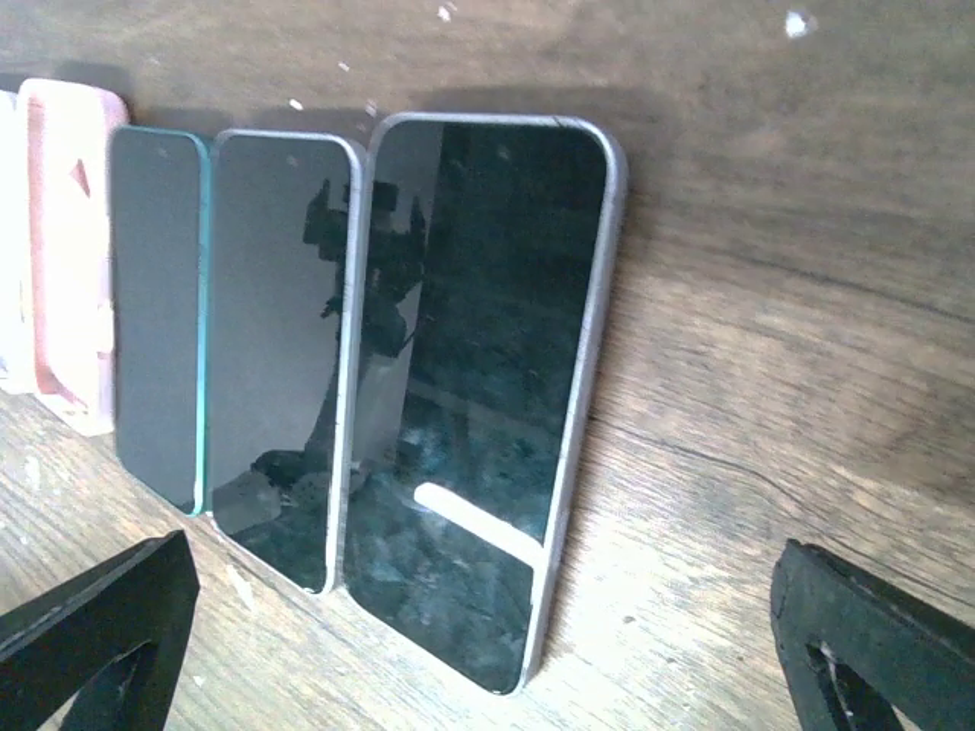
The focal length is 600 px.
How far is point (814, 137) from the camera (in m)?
0.11
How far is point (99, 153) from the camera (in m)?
0.24
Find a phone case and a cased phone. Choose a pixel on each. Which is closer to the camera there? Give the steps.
Phone case: at (69, 118), depth ≈ 25.9 cm
Cased phone: at (285, 221), depth ≈ 17.9 cm
Compare the depths: 17.9 < 25.9
Answer: cased phone
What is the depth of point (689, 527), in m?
0.13
